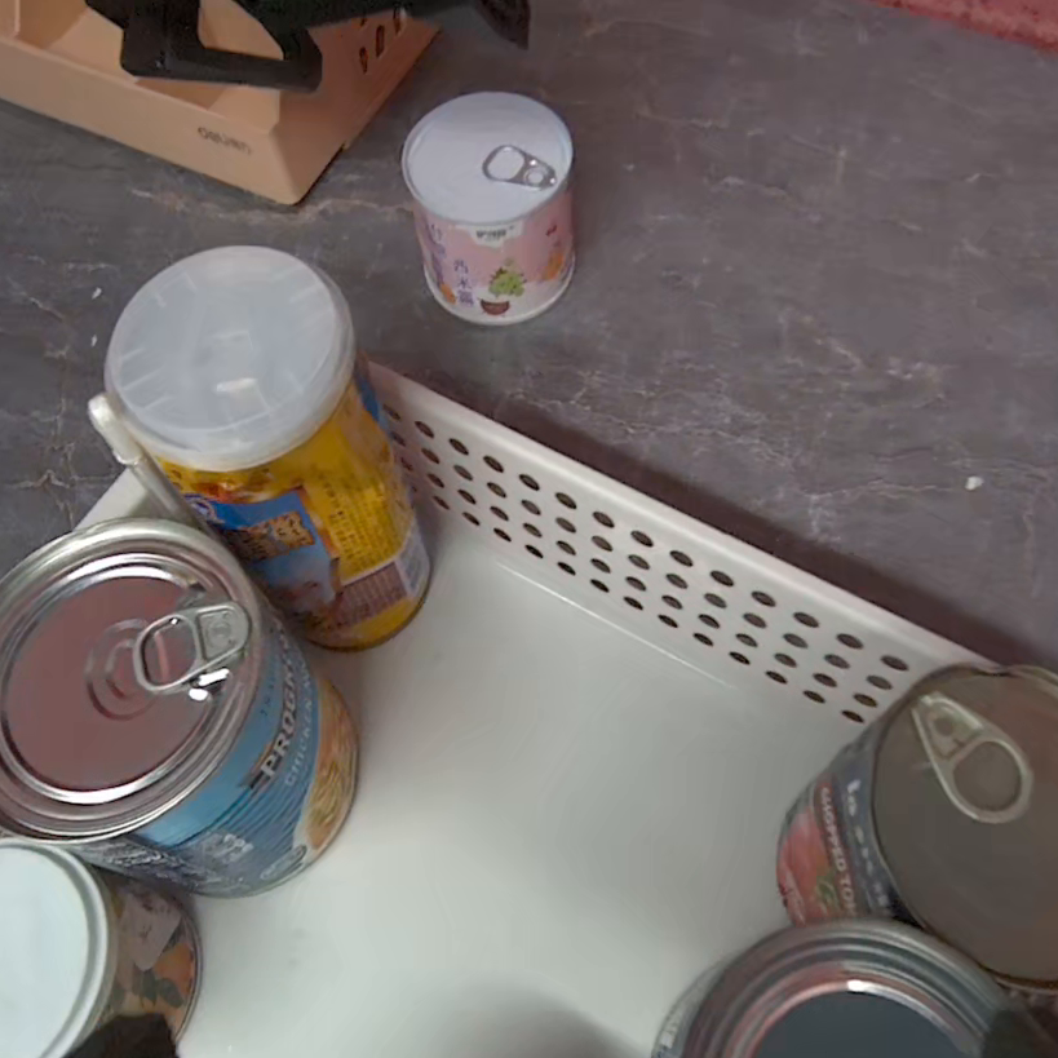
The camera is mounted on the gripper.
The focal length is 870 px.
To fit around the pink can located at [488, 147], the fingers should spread 7 centimeters.
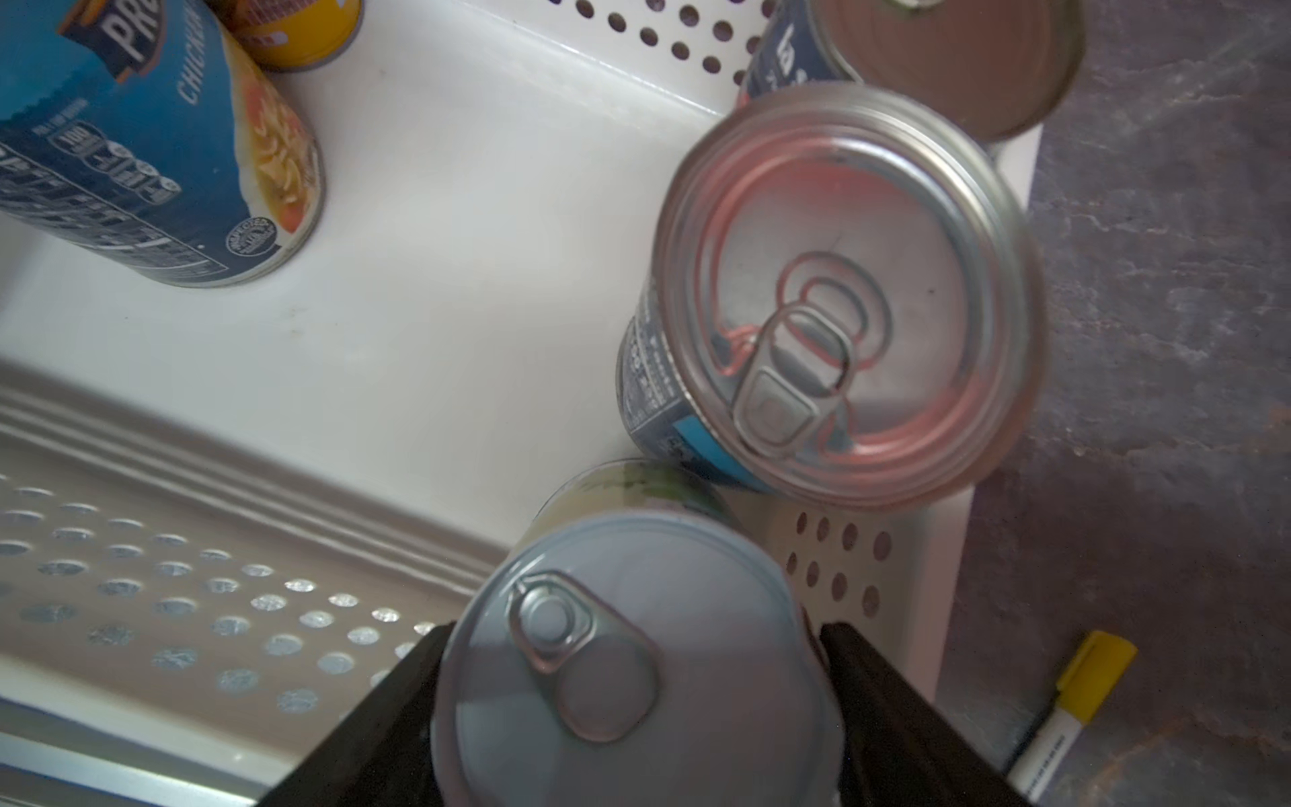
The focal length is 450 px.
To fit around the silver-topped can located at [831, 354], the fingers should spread 9 centimeters.
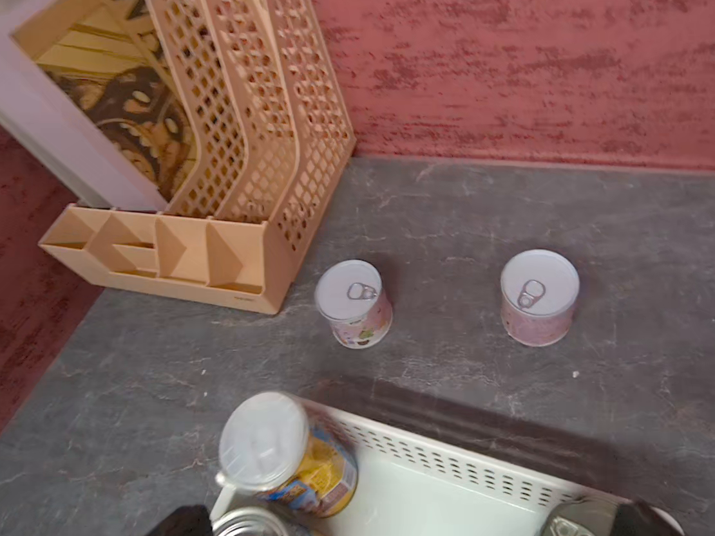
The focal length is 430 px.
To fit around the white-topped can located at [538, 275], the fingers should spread 7 centimeters.
